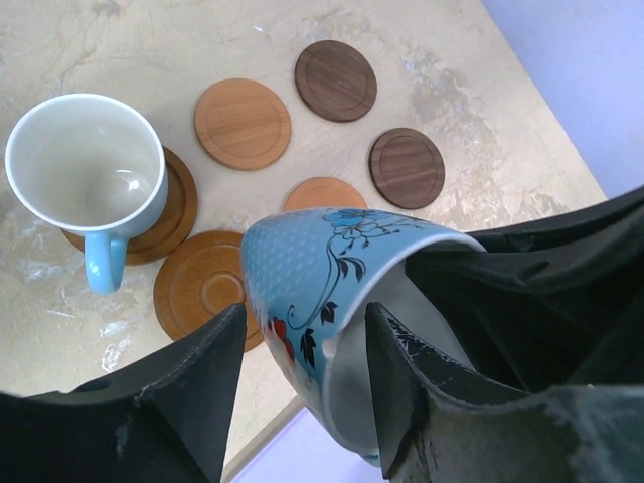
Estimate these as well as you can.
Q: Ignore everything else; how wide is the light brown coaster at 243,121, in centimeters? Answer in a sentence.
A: The real-world width of the light brown coaster at 243,121 is close to 8.8 cm.
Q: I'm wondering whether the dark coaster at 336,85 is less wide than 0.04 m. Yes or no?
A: no
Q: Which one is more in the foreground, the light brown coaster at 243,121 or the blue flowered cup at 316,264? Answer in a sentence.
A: Looking at the light brown coaster at 243,121 and the blue flowered cup at 316,264, what sits nearer the lens is the blue flowered cup.
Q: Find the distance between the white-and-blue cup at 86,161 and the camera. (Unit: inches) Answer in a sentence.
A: Looking through the camera, the white-and-blue cup at 86,161 is about 11.2 in away.
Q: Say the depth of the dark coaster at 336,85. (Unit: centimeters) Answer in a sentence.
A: The dark coaster at 336,85 is at a depth of 40.5 cm.
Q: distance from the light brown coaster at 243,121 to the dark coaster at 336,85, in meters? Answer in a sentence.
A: The segment joining the light brown coaster at 243,121 and the dark coaster at 336,85 has a length of 0.108 m.
